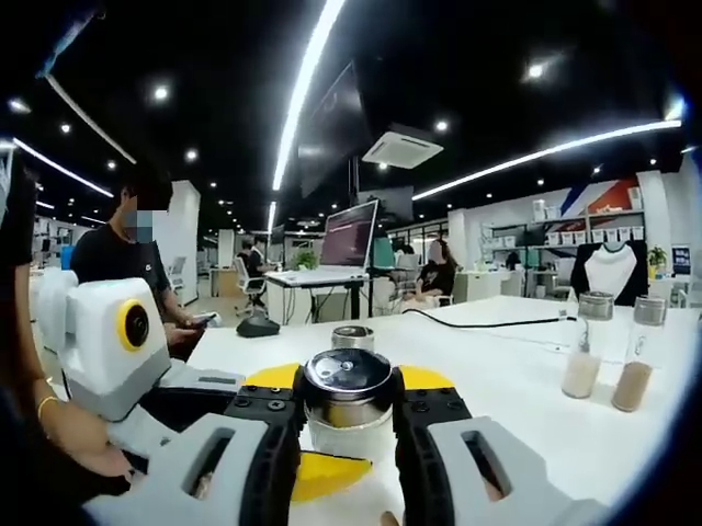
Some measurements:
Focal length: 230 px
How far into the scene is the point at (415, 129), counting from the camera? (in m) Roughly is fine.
2.68
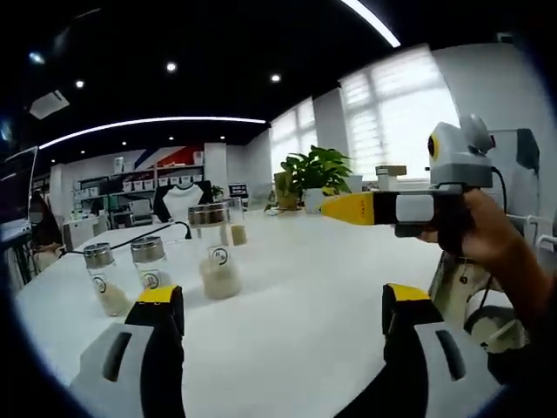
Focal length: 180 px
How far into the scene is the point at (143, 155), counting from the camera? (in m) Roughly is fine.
4.03
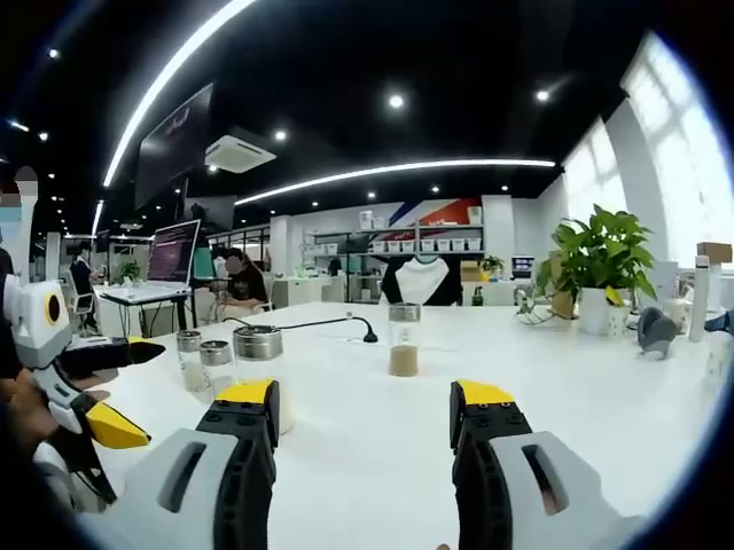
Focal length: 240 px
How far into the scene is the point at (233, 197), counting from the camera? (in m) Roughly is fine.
1.92
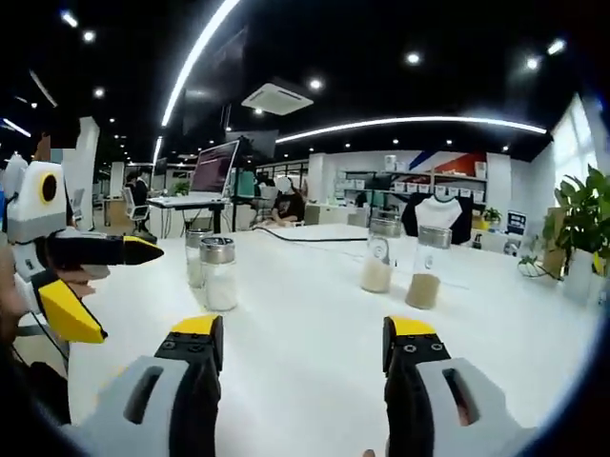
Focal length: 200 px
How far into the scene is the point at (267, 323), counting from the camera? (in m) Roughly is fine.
0.22
